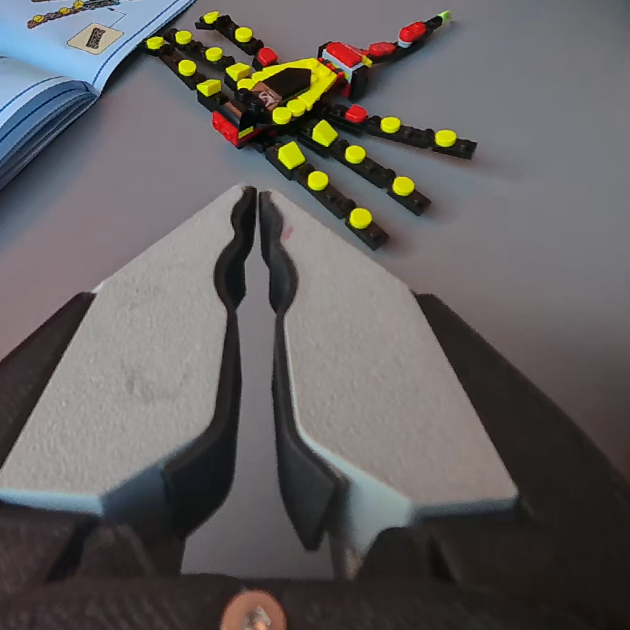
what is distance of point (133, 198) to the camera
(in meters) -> 0.216 meters
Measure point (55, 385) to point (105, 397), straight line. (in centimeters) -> 0.8 centimeters
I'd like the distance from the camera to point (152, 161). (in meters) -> 0.227 meters
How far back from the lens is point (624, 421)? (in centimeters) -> 19.6 centimeters
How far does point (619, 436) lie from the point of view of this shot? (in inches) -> 7.6 inches
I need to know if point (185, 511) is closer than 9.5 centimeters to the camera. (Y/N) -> Y
